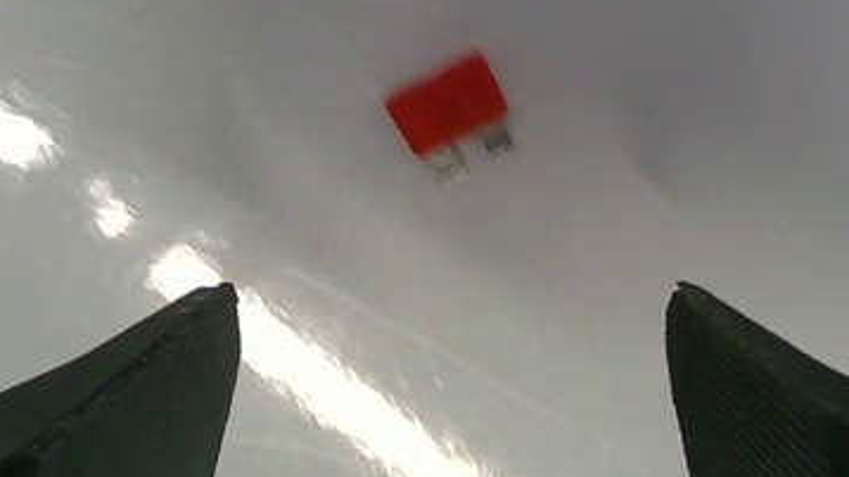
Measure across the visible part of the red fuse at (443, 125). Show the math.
Real size ≈ 1.9 cm
Opposite edges: (407, 144), (504, 95)
Apparent size = sqrt((504 - 407)^2 + (144 - 95)^2) = 109 px
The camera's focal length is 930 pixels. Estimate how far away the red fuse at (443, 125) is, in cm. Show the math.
Distance from the camera = focal length * real size / apparent size = 930 * 1.9 / 109 = 16.2 cm
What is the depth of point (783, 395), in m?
0.096
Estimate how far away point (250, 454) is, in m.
0.186
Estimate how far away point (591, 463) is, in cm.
18.7
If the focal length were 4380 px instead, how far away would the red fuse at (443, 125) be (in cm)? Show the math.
Distance from the camera = focal length * real size / apparent size = 4380 * 1.9 / 109 = 76.3 cm
